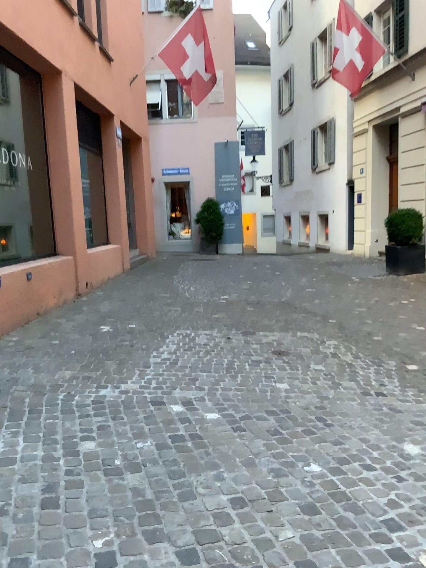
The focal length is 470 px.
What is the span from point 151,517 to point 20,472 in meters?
0.72

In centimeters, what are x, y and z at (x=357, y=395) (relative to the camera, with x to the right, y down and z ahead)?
(110, 89, 358)

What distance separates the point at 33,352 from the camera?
166 inches

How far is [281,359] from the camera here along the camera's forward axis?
4348 millimetres

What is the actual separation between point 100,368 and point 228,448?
1594 mm

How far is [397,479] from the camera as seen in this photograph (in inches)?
95.4

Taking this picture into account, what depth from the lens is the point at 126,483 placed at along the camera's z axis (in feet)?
7.36

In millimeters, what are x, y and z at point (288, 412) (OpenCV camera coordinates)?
(516, 911, 3195)

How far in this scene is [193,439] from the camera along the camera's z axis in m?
2.75

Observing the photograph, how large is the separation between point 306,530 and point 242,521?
0.27m

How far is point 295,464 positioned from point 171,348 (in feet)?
7.25

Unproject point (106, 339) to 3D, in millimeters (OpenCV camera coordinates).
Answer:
(-1054, 616, 4723)

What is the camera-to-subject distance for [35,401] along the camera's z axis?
3141 millimetres

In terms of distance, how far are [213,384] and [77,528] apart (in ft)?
6.13

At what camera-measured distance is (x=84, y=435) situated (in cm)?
270

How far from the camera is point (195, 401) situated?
130 inches

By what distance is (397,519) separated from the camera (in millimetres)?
2090
